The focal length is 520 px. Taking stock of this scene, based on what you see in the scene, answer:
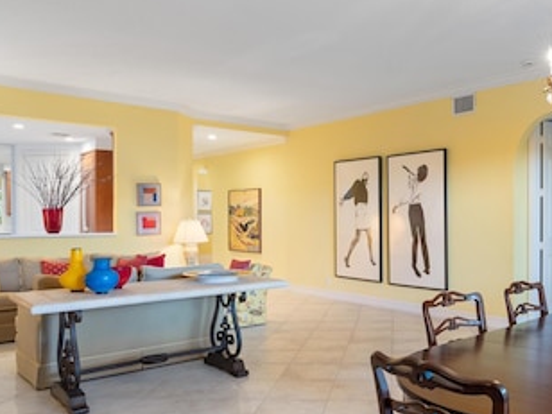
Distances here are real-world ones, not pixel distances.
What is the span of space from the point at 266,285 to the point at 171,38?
2.23 meters

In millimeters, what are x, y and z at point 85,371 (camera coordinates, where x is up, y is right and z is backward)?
(-1239, -1360, -4247)

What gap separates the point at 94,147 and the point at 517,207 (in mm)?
7134

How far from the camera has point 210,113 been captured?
781 centimetres

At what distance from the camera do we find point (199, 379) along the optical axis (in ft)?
14.0

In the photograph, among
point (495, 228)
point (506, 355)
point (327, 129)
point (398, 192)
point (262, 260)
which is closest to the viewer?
point (506, 355)

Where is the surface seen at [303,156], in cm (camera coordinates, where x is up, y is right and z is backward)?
(79, 50, -838)

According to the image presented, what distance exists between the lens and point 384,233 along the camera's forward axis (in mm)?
6841

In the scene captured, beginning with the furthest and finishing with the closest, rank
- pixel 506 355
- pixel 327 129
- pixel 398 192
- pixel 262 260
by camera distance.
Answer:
pixel 262 260, pixel 327 129, pixel 398 192, pixel 506 355

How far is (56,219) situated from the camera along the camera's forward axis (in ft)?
19.8

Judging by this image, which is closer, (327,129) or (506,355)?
(506,355)

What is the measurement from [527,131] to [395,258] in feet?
7.89

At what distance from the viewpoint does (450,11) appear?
368 cm

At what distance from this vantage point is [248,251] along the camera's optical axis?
9.90 metres

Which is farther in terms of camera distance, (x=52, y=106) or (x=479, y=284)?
(x=52, y=106)

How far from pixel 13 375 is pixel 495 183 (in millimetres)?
4784

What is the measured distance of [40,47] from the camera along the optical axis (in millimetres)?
5238

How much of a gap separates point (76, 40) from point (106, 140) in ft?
14.6

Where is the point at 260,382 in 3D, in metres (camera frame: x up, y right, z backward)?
(-1.35, -0.09, -4.07)

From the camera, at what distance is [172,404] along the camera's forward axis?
374 cm

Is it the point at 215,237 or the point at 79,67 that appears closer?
the point at 79,67

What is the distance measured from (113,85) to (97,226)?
10.3 feet

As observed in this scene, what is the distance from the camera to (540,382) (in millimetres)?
1497
